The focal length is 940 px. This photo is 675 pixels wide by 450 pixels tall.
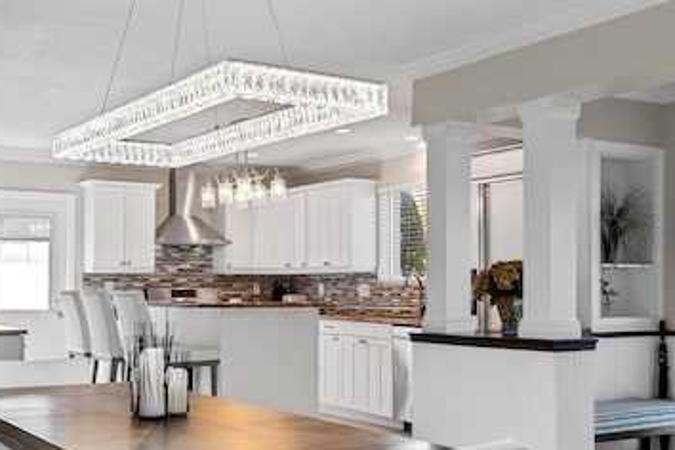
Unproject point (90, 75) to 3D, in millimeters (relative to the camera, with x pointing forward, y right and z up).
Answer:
(5753, -1499, 905)

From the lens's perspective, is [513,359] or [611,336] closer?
[513,359]

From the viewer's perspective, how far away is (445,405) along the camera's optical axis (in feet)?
16.5

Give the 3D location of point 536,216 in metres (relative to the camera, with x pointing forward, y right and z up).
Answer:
(4.59, 0.98, 0.04)

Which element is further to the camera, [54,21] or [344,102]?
[54,21]

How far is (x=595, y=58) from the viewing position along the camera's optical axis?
13.9 feet

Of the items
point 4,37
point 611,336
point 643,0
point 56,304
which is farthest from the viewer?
point 56,304

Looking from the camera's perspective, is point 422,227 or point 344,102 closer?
point 344,102

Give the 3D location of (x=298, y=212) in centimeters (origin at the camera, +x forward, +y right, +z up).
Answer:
(937, -39, 12)

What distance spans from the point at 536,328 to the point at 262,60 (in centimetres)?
214

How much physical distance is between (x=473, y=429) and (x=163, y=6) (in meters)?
2.61

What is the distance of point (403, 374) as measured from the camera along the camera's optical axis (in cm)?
738

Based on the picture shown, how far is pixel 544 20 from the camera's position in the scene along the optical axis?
4.44 m

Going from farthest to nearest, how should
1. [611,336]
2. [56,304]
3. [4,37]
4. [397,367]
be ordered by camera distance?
[56,304] → [397,367] → [611,336] → [4,37]

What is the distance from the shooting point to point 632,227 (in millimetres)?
6058

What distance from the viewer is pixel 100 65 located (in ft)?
18.1

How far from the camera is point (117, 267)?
9.00 m

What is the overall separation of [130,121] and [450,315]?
2236mm

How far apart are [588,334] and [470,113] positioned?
5.34ft

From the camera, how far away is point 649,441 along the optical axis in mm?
5826

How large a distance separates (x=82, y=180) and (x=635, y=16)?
619 centimetres

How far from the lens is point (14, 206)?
875cm

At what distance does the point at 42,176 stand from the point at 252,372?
11.6 ft
